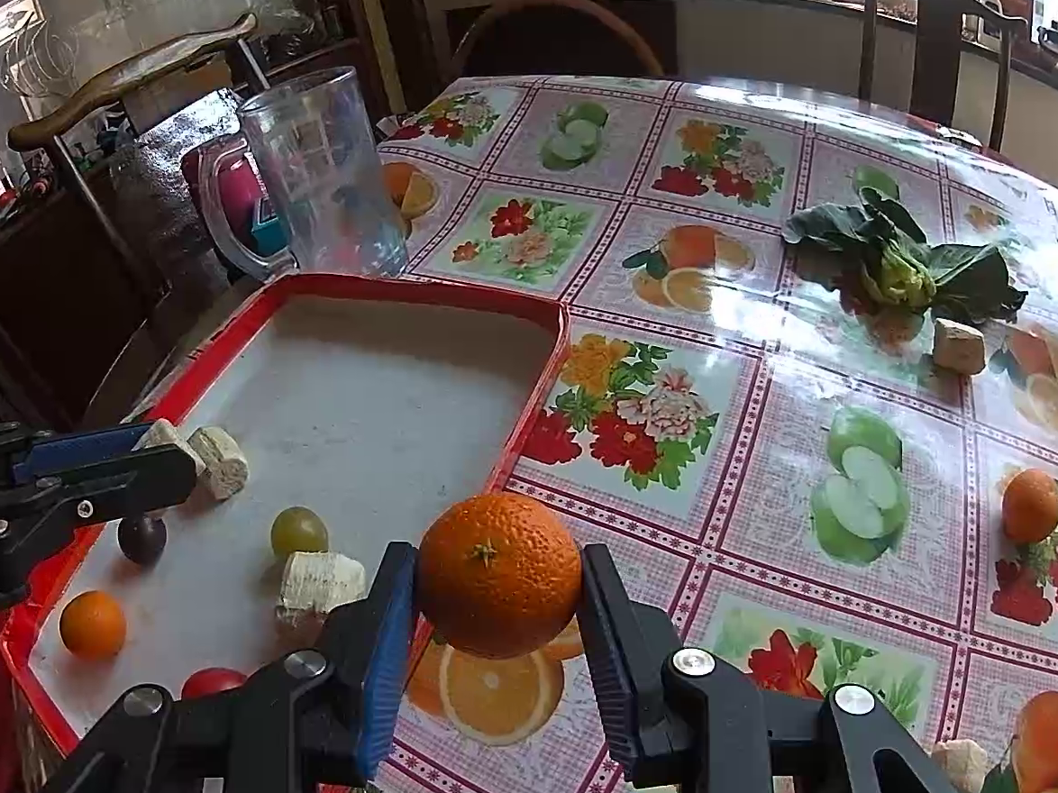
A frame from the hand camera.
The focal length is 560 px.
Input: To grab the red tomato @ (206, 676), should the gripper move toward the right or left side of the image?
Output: Left
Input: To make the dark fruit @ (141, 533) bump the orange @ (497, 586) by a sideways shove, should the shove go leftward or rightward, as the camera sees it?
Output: Rightward
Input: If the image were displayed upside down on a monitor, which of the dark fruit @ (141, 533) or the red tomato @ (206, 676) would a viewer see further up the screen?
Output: The red tomato
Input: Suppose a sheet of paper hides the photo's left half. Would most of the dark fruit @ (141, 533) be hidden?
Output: Yes
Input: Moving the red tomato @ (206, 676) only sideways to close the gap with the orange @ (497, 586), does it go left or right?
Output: Right
